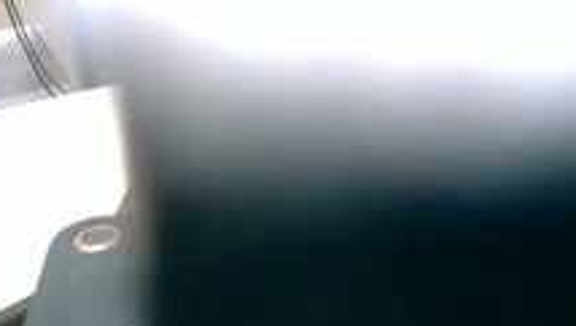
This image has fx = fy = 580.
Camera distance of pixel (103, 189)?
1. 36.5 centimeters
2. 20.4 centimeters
1
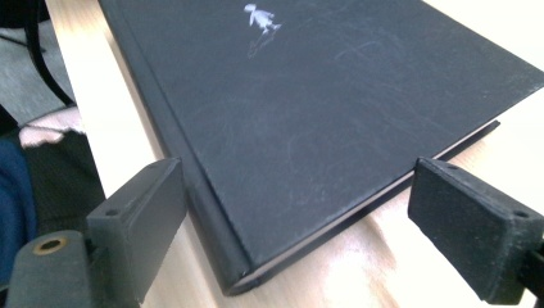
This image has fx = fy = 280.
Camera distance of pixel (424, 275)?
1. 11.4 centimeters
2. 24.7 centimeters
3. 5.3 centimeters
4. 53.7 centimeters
1
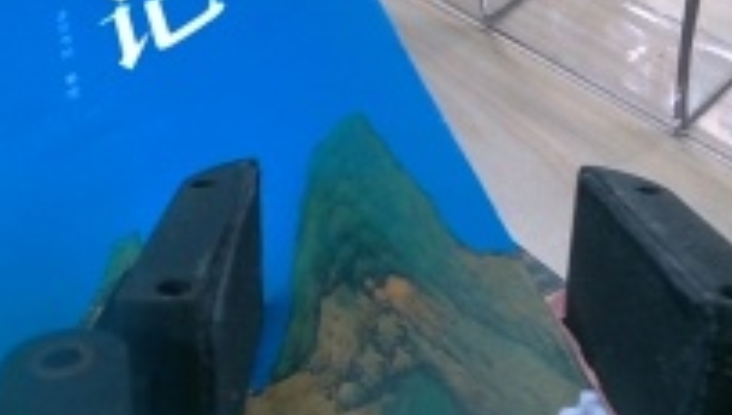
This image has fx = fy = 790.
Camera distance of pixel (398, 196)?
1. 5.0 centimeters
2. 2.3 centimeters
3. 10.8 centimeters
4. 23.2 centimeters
3
